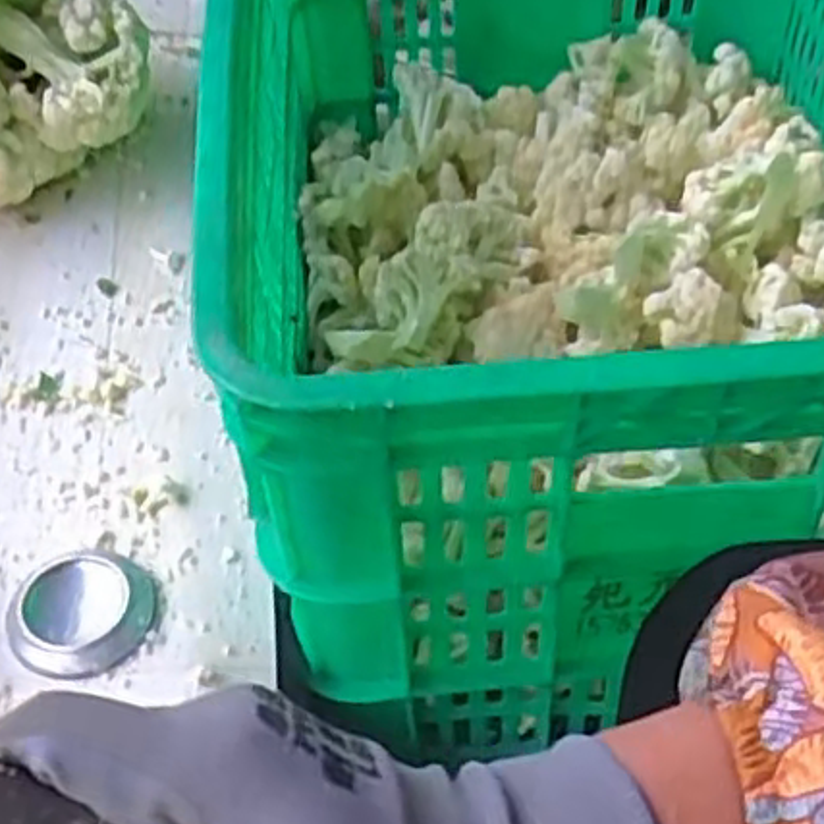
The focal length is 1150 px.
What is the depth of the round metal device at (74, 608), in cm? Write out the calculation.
Edges: (6, 615), (160, 615)
True span ≈ 6.7 cm
Span in the image = 160 − 6 = 154 px
Depth = focal length × true span / span in the image = 1150 × 6.7 / 154 = 50.0 cm
